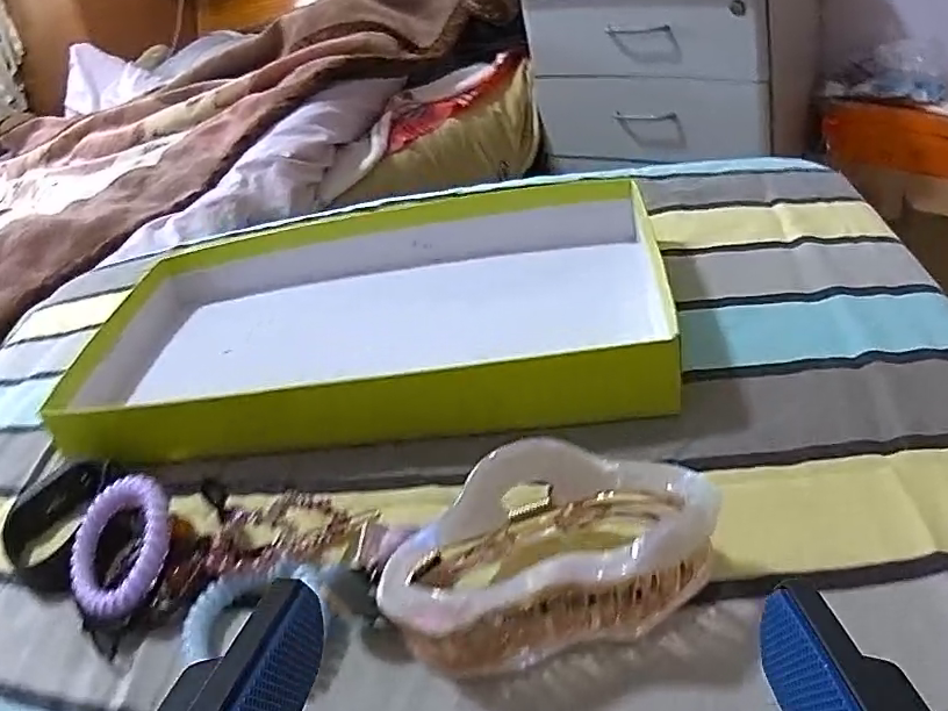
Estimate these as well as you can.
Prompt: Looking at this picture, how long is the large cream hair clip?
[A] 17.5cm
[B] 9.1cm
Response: B

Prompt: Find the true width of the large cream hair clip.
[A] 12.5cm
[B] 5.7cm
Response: B

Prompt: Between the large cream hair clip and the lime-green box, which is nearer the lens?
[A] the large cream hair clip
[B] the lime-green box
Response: A

